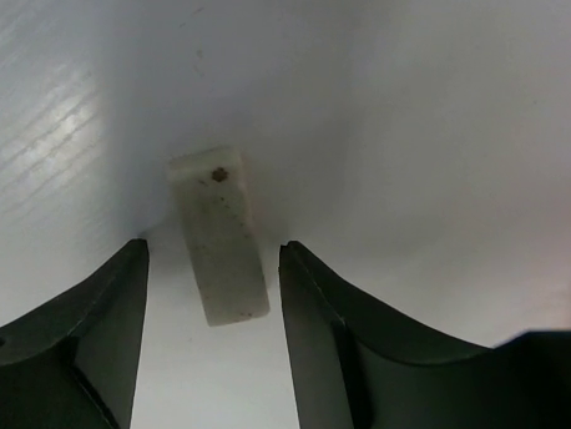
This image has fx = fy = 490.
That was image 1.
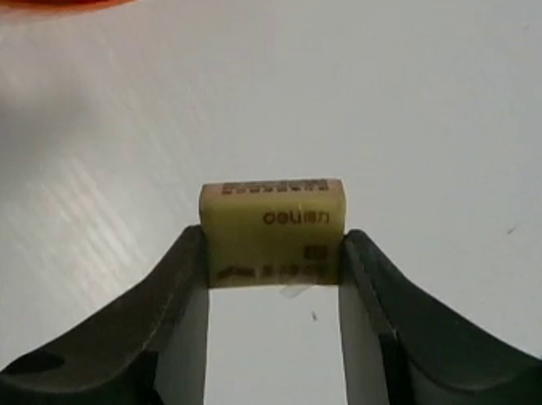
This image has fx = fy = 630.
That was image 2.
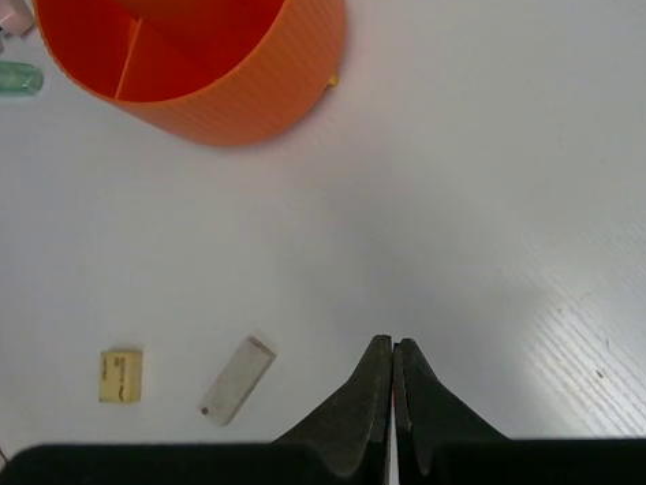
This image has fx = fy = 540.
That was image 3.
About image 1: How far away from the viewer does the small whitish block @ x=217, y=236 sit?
The camera is 5.5 inches from the small whitish block @ x=217, y=236.

